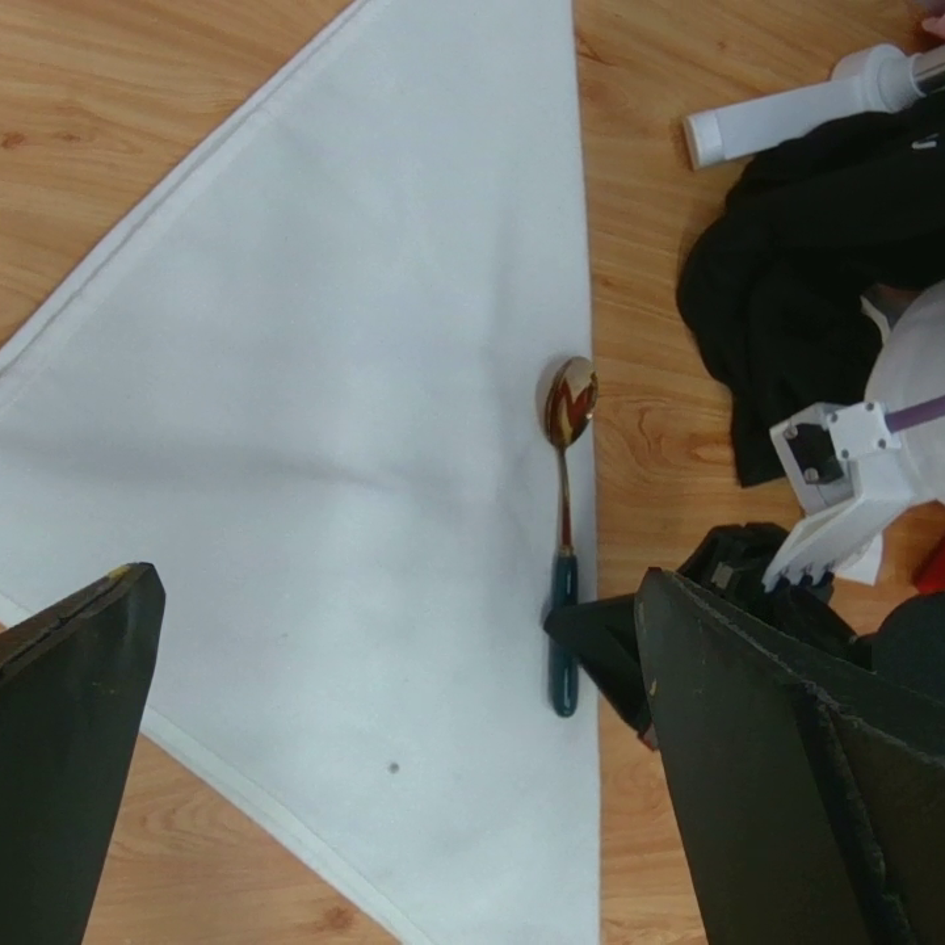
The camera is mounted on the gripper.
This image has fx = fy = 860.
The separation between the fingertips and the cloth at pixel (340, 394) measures 25.2 cm.
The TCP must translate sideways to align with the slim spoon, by 8.5 cm to the right.
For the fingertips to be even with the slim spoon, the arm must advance 18.9 cm.
